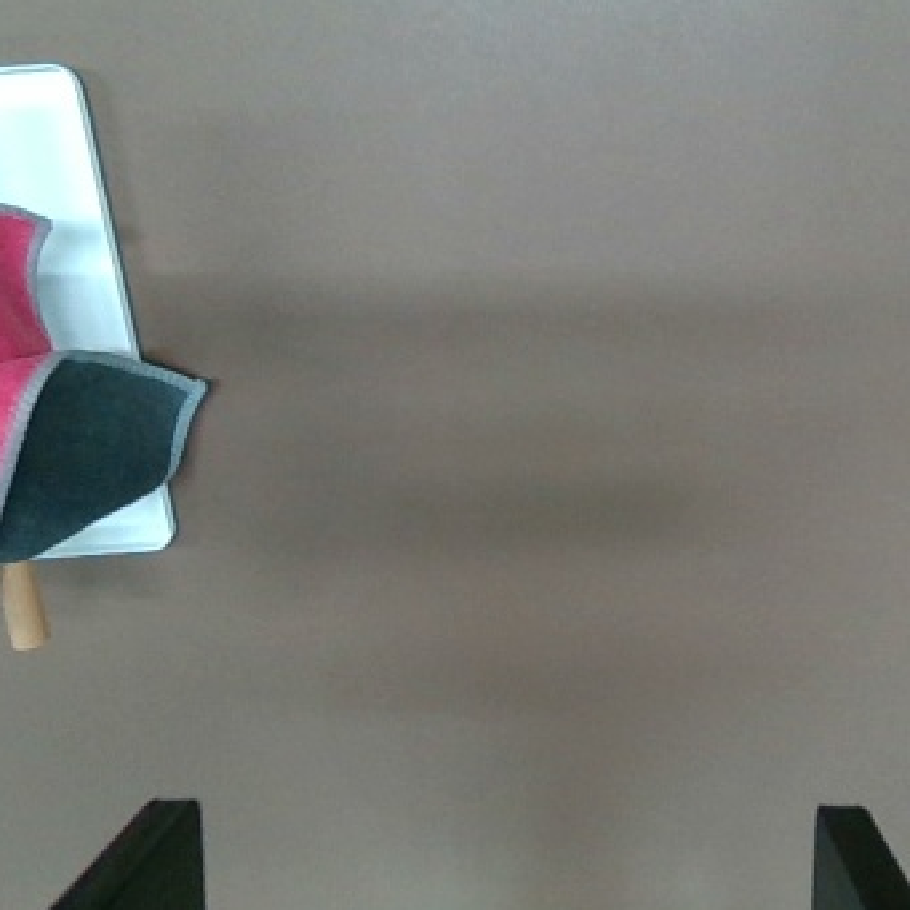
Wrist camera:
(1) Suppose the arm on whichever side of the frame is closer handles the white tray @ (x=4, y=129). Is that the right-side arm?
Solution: No.
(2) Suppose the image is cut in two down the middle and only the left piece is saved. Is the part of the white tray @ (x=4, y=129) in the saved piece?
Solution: Yes.
